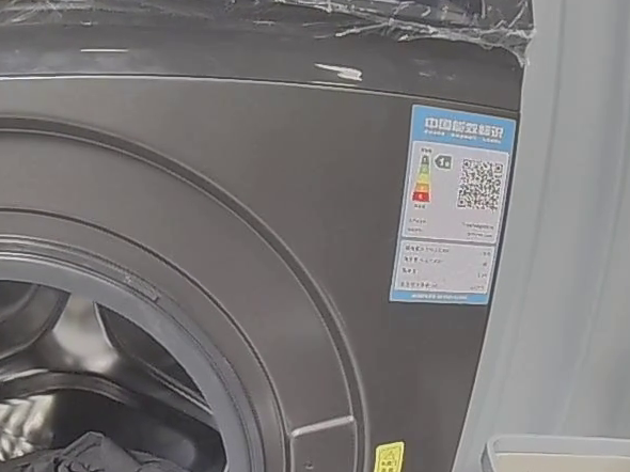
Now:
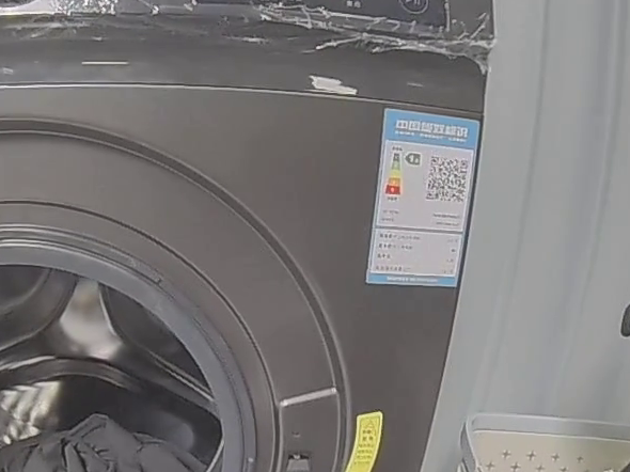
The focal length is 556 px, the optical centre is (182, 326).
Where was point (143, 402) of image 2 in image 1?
[141, 416]
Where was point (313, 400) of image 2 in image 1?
[328, 430]
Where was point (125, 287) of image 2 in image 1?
[119, 306]
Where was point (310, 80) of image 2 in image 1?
[327, 71]
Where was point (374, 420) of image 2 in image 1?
[394, 450]
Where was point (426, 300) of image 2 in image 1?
[455, 319]
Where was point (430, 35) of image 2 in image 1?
[464, 23]
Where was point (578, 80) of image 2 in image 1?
[593, 80]
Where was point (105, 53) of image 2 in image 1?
[96, 40]
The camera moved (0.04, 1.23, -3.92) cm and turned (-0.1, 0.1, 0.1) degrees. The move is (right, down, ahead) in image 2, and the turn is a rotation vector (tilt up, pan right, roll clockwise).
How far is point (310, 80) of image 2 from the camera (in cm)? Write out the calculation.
In image 1: (327, 71)
Lens distortion: too large to triangulate
Depth ≈ 30.7 cm
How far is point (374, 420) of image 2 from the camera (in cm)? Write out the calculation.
In image 1: (394, 450)
Lens distortion: too large to triangulate
Depth ≈ 38.5 cm
